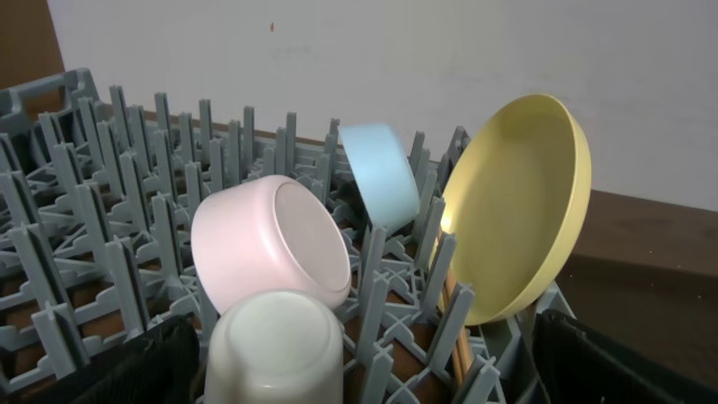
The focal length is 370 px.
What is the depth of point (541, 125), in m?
0.27
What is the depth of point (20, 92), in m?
0.36
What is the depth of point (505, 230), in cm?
29.0
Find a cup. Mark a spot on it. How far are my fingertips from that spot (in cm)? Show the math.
Where the fingertips would meet: pixel (358, 331), depth ≈ 9.5 cm
Cup: pixel (275, 348), depth ≈ 15.4 cm
Forward = object depth − fingertip depth = 15.4 − 9.5 = 5.9 cm
Right of the fingertips ≈ -3.6 cm
Down from the fingertips ≈ 2.8 cm
Total distance = √(forward² + right² + down²) = √(5.9² + (-3.6)² + 2.8²) = 7.5 cm
